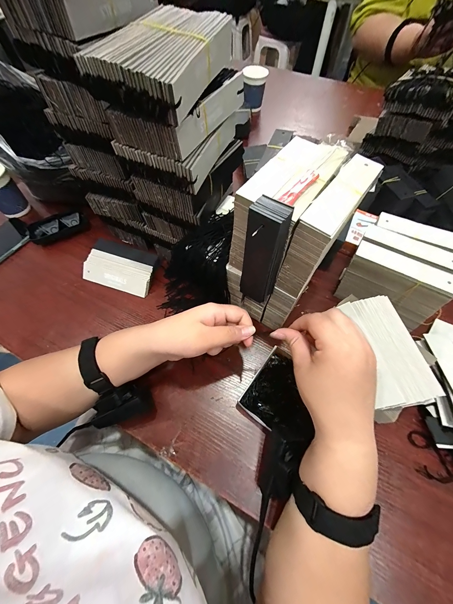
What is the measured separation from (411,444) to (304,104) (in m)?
1.07

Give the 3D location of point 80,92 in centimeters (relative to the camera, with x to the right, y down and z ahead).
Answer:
(-16.8, -24.0, 27.1)

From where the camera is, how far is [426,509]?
276 millimetres

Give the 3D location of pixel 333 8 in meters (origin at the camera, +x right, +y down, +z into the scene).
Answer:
(0.718, -1.961, 1.581)

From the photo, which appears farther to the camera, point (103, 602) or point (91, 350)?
point (91, 350)

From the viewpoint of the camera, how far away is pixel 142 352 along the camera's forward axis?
26.8 centimetres

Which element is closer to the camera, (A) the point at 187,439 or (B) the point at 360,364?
(B) the point at 360,364

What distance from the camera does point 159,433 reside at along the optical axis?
0.32 m

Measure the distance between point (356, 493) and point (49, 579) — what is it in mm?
228

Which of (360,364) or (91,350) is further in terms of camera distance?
(91,350)

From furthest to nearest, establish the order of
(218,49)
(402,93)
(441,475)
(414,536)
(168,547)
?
1. (402,93)
2. (441,475)
3. (414,536)
4. (218,49)
5. (168,547)

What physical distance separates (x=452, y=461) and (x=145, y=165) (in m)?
0.53

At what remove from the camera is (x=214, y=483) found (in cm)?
29.1

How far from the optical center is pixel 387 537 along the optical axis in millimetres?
267

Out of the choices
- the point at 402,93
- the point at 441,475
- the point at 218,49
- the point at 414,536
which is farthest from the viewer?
the point at 402,93

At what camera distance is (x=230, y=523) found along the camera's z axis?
0.37m

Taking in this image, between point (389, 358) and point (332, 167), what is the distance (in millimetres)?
226

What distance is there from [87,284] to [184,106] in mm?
340

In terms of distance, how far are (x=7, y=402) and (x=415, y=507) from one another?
1.606 feet

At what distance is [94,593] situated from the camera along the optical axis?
0.15 metres

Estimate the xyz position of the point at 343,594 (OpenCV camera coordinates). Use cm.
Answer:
(10.0, 25.0, 20.2)

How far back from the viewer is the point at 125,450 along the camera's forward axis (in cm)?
40.6

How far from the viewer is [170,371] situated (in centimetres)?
35.5
